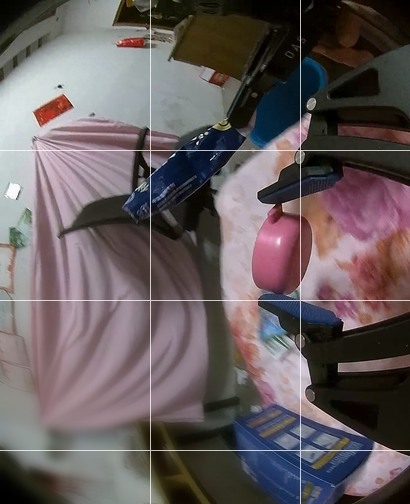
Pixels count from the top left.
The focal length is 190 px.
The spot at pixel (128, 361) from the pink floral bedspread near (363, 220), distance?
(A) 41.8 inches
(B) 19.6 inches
A
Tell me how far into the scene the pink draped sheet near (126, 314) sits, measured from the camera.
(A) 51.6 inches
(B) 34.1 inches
B
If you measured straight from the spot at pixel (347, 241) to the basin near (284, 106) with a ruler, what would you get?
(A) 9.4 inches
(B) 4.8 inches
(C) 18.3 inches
C
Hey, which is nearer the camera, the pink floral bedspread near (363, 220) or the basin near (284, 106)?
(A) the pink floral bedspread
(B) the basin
A
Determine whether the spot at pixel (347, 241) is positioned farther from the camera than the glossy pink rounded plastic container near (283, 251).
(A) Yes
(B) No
A
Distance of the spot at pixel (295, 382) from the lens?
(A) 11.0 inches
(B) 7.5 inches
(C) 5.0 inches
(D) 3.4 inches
B
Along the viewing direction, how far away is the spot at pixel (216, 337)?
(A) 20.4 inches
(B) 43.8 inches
B
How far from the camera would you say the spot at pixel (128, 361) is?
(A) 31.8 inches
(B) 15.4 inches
A
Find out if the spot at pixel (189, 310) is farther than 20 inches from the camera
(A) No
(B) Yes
B
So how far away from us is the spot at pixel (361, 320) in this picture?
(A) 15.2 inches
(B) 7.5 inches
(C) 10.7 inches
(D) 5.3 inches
D
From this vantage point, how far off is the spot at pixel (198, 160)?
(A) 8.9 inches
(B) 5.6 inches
B
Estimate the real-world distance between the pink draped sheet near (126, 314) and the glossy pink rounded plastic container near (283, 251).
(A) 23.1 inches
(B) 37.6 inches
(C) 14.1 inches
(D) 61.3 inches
B
